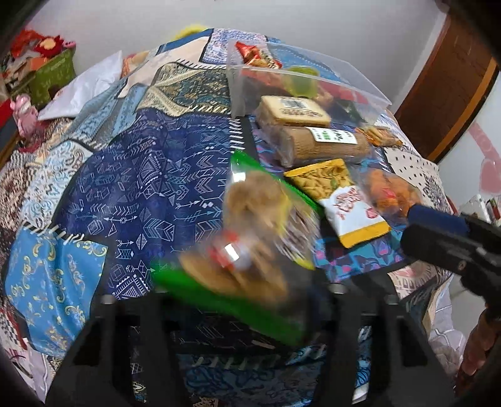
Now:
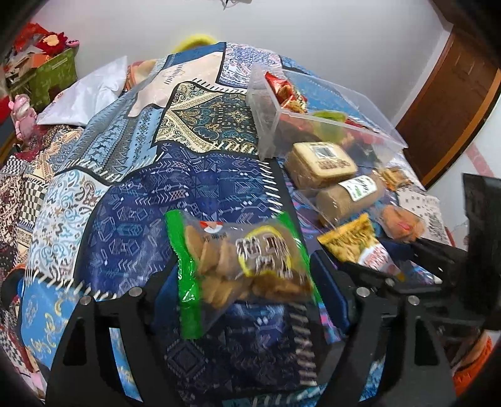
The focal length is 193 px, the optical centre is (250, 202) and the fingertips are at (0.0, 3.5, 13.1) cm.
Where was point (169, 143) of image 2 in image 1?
[147, 109]
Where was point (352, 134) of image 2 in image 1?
[327, 90]
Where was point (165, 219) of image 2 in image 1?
[134, 168]
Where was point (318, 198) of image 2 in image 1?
[280, 141]
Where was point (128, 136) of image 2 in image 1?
[116, 112]
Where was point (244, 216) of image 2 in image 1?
[204, 158]
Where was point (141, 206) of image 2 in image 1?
[117, 161]
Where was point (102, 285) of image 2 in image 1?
[75, 229]
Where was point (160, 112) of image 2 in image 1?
[145, 89]
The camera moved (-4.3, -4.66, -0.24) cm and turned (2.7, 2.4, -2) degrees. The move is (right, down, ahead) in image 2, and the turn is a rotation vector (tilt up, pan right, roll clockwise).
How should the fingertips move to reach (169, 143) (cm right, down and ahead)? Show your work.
Same point in image 1: (147, 109)
Lens distortion: too large to triangulate
Estimated depth: about 20.6 cm
Right of the camera: about -9.6 cm
Down from the camera: about -6.9 cm
From the fingertips = (right, down, depth) - fingertips = (-9.6, -6.9, 20.6) - (0.0, 3.5, 13.1) = (-9.6, -10.4, 7.5) cm
Between the fingers? no
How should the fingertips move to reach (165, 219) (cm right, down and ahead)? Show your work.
Same point in image 1: (134, 168)
Lens distortion: too large to triangulate
Estimated depth: about 16.4 cm
Right of the camera: about -7.9 cm
Down from the camera: about 1.6 cm
From the fingertips = (right, down, depth) - fingertips = (-7.9, 1.6, 16.4) - (0.0, 3.5, 13.1) = (-7.9, -1.9, 3.3) cm
Between the fingers? no
